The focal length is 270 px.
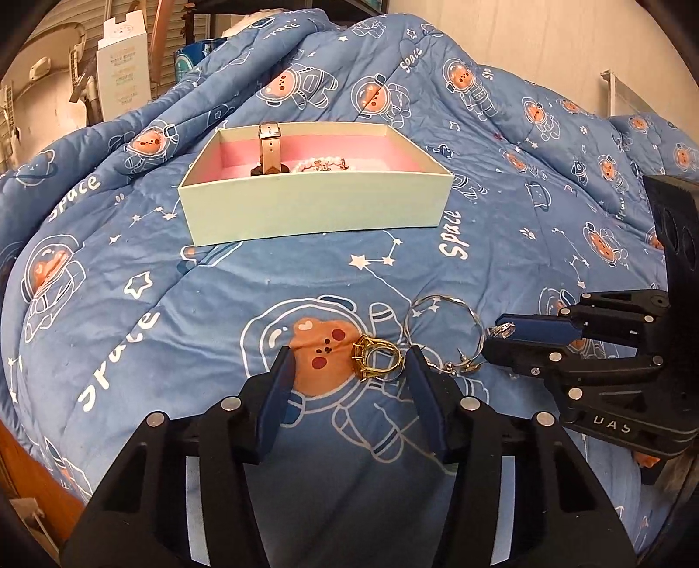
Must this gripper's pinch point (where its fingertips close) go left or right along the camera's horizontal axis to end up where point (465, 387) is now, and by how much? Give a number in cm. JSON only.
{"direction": "right", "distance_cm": 6.0}

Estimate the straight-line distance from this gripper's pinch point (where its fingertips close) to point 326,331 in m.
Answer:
0.016

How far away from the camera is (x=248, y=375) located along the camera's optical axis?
11.3cm

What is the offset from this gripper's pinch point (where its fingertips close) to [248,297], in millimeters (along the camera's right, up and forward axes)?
(-56, 26, 15)

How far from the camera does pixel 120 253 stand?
0.149m

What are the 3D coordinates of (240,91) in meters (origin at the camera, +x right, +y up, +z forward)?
(-0.156, 0.275, 0.291)

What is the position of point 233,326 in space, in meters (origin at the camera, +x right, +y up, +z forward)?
(-0.060, -0.023, 0.130)

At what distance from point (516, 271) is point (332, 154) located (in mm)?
235

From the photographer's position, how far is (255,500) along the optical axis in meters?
0.072

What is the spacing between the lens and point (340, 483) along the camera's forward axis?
8.1cm

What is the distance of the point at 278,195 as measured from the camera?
16.3cm

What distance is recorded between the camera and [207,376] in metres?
0.108

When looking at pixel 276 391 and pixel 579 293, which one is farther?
pixel 579 293

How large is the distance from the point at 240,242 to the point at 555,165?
1.995 feet

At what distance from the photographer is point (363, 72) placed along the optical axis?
12.59 inches

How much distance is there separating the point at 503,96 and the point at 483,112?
0.233 ft

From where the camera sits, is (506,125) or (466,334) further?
(506,125)

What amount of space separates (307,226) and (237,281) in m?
0.064

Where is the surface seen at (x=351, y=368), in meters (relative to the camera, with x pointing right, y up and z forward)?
(0.002, -0.041, 0.124)

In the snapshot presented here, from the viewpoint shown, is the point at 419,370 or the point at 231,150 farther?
the point at 231,150

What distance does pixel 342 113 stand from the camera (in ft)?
1.125

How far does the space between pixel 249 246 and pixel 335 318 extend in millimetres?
82

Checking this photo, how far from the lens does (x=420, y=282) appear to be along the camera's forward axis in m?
0.170

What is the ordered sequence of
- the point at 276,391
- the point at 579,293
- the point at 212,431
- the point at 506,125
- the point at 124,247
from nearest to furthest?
the point at 212,431
the point at 276,391
the point at 124,247
the point at 579,293
the point at 506,125

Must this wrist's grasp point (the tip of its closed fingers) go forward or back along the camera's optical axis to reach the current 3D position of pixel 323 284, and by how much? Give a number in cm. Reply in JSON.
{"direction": "forward", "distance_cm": 2.8}

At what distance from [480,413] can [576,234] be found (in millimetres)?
349

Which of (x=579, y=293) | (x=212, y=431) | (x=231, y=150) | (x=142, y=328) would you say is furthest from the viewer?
(x=231, y=150)
